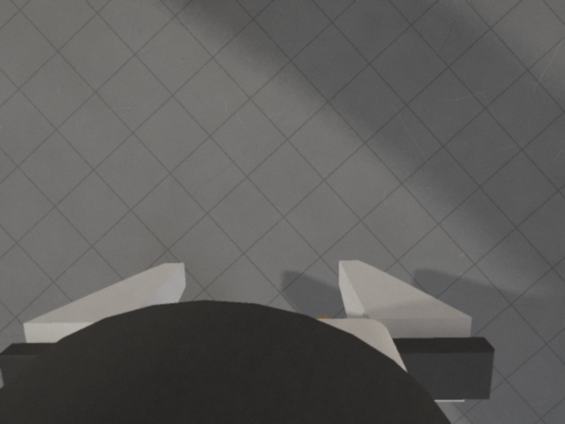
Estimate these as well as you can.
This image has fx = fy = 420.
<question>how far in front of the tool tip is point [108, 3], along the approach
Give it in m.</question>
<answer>0.071</answer>
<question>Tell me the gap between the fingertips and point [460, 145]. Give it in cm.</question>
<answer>11.6</answer>
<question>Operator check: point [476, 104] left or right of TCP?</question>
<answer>right</answer>
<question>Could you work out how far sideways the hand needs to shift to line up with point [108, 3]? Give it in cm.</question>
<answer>left: 7.5</answer>
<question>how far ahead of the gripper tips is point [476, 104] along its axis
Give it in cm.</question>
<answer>6.2</answer>
